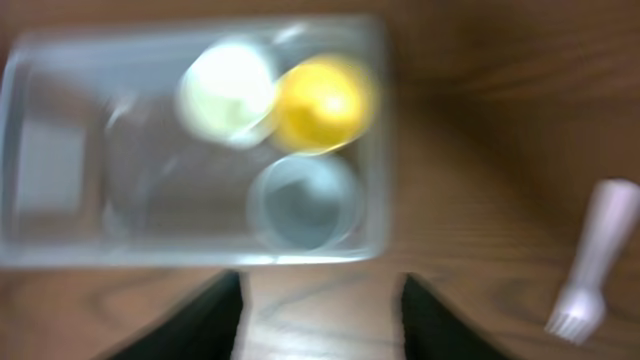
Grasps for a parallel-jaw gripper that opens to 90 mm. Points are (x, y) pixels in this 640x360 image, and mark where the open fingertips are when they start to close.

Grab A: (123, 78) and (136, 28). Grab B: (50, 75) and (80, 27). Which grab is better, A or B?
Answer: A

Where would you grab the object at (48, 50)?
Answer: [[114, 75], [115, 37]]

